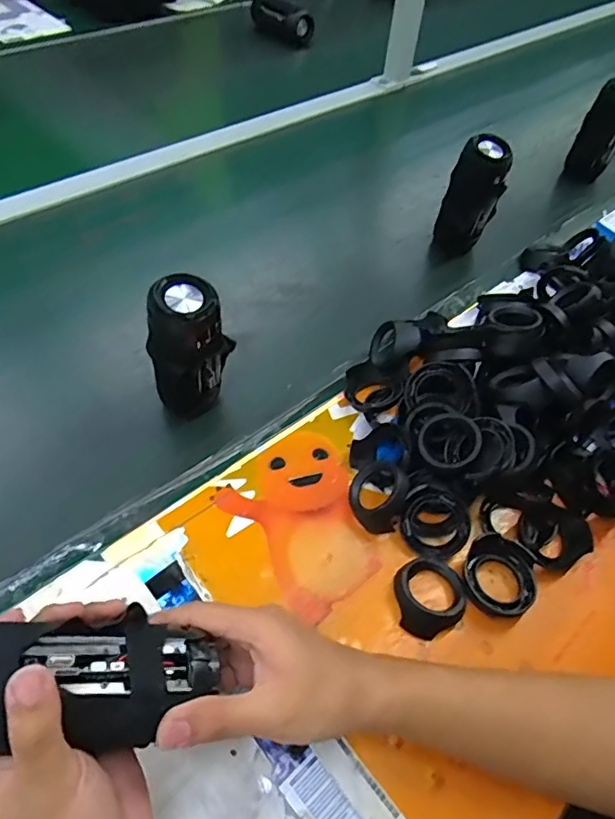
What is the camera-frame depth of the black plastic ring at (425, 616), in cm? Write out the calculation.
Opposite edges: (428, 558), (428, 641)
Real size across the view ≈ 7.0 cm
Size in pixels = 641 - 558 = 83 px
Focal length ≈ 550 px
Depth = focal length × real size / size in pixels = 550 × 7.0 / 83 = 46.4 cm
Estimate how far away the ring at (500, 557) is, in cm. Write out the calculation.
Opposite edges: (498, 534), (499, 618)
Real size across the view ≈ 7.2 cm
Size in pixels = √((499 - 498)² + (618 - 534)²) = 84 px
Depth = focal length × real size / size in pixels = 550 × 7.2 / 84 = 47.1 cm
